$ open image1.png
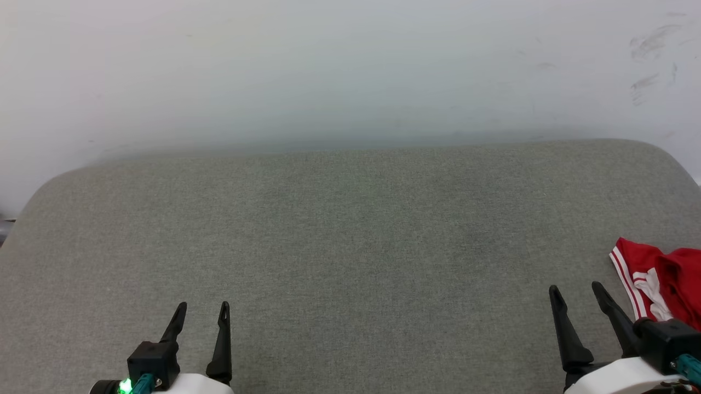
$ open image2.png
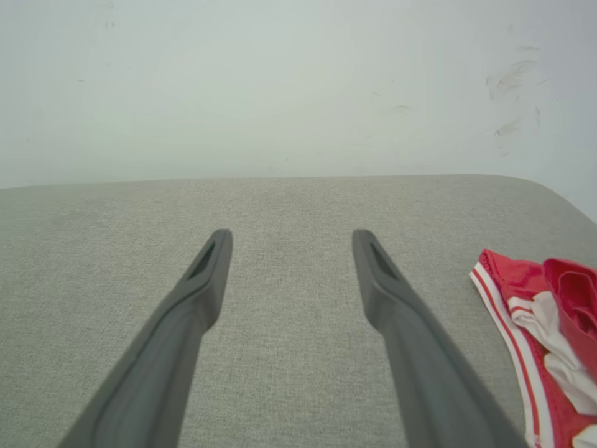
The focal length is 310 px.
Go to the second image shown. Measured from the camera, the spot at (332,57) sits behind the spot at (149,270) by twenty-four centimetres.
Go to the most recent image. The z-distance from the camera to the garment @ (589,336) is nineteen centimetres.
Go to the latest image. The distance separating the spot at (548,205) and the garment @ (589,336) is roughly twenty-eight centimetres.
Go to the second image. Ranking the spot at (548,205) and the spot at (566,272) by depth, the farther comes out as the spot at (548,205).
